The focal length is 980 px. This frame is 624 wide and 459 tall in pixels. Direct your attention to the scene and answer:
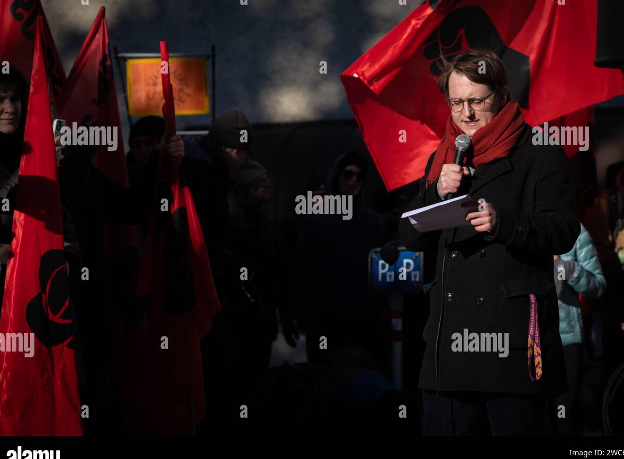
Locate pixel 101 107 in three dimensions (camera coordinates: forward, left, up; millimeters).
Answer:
(4610, 987, 573)

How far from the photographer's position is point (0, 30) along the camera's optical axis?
15.1ft

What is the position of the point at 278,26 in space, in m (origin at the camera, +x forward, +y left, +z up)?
(10.38, 0.35, 2.14)

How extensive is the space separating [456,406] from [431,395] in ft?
0.29

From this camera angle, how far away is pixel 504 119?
9.69ft

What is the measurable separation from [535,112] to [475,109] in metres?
1.77

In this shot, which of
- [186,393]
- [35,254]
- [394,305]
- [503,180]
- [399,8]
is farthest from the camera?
[399,8]

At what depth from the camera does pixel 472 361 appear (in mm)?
2930

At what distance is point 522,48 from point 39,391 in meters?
2.77

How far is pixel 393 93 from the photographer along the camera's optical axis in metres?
4.57

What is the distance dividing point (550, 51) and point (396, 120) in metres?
0.84

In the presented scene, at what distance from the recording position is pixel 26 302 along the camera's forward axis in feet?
11.4

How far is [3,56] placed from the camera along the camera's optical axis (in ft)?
15.0

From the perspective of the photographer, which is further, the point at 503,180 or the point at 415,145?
the point at 415,145

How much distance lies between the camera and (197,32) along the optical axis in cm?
1034

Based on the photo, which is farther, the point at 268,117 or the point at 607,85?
the point at 268,117

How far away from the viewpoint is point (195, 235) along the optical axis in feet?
14.2

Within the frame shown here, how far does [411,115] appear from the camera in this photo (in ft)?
15.1

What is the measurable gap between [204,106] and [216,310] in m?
4.68

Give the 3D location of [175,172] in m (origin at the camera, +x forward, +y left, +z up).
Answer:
(4.29, 0.60, 0.25)

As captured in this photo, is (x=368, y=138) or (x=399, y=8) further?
(x=399, y=8)

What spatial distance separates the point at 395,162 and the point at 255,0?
20.3 feet

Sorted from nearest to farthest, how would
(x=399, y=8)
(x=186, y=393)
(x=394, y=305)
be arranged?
1. (x=186, y=393)
2. (x=394, y=305)
3. (x=399, y=8)
